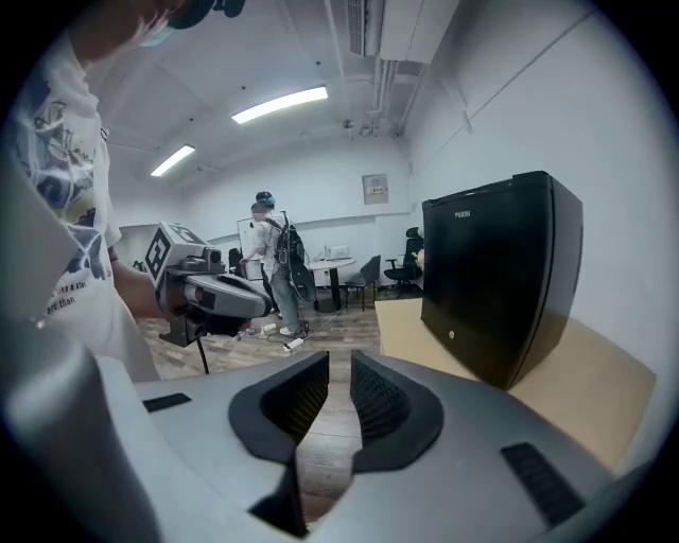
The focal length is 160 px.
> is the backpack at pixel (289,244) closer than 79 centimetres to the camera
no
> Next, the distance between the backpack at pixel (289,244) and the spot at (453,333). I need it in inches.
The actual distance between the backpack at pixel (289,244) and the spot at (453,333) is close to 62.4 inches.
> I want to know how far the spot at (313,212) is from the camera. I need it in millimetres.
In this image, the depth of the spot at (313,212) is roughly 3038 millimetres.
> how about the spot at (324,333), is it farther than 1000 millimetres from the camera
yes
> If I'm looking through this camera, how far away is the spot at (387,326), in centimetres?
In this image, the depth of the spot at (387,326) is roughly 65.4 centimetres.
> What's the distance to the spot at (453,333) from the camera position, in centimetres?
In camera coordinates, the spot at (453,333) has a depth of 40.6 centimetres.
